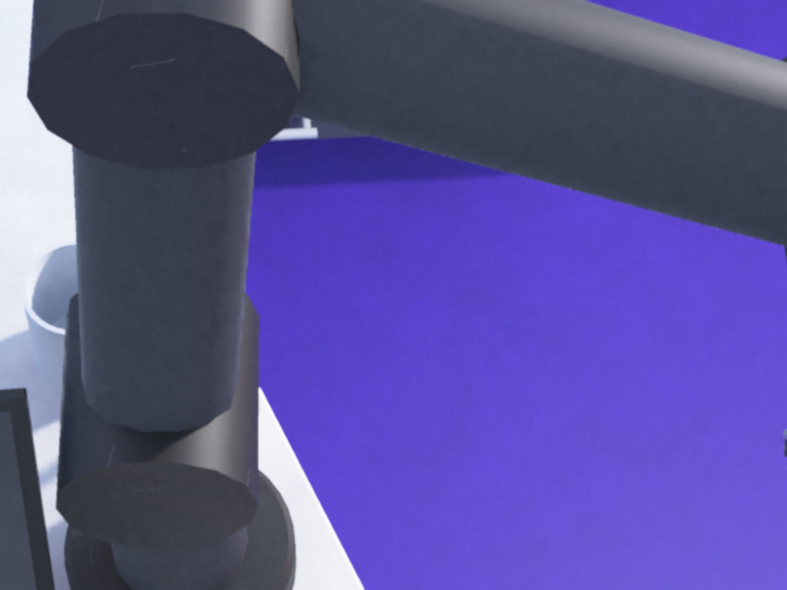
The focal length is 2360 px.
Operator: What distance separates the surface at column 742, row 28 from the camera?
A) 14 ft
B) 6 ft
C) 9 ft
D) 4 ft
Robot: C)
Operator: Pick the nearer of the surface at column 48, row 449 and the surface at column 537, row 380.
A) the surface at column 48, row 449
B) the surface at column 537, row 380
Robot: A)
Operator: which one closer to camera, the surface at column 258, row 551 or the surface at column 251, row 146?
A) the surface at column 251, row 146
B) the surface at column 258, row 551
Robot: A)
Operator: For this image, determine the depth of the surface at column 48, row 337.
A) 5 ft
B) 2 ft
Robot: A)
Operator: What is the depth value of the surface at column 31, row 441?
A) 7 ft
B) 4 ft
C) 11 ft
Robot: B)
